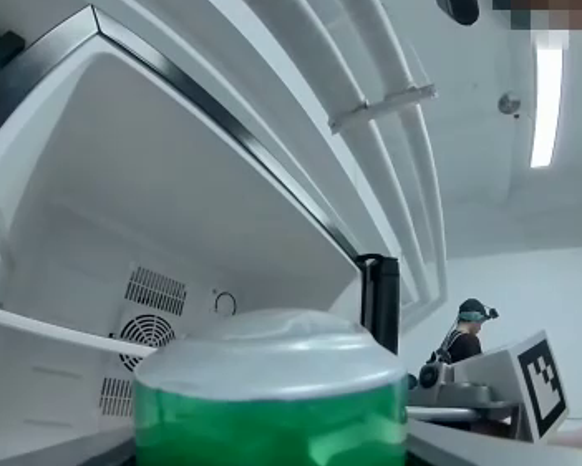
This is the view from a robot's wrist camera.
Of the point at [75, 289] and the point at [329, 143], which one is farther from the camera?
point at [329, 143]
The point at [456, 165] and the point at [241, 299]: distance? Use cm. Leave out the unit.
307.0
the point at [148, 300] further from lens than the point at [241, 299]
no
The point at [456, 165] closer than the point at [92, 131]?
no
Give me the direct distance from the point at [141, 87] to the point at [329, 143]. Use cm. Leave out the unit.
112.0
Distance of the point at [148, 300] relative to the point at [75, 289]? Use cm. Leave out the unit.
9.5
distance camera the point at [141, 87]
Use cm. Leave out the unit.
13.6
